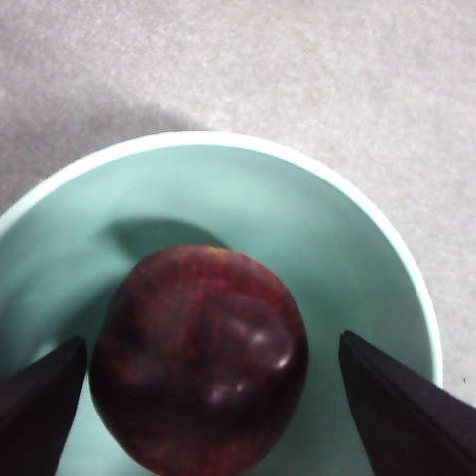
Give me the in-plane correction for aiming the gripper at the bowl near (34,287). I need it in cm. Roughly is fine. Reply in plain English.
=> 5 cm left and 2 cm up, then it's aligned.
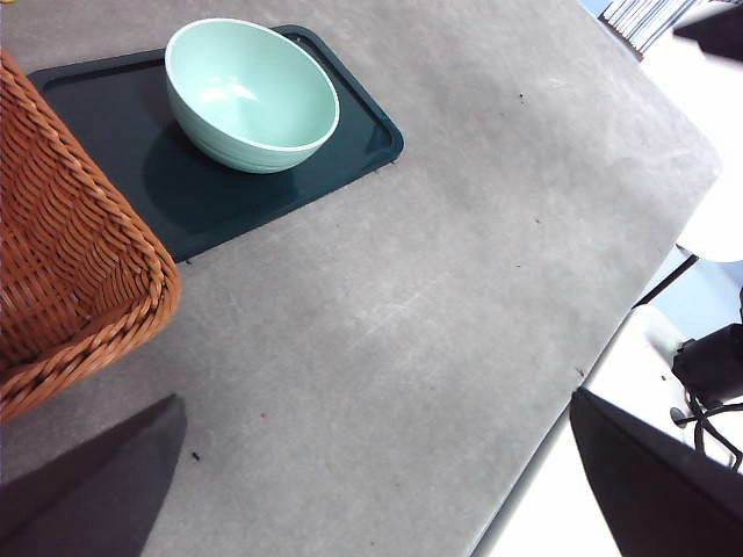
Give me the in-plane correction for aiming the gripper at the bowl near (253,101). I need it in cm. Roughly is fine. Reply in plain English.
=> 10 cm left and 6 cm up, then it's aligned.
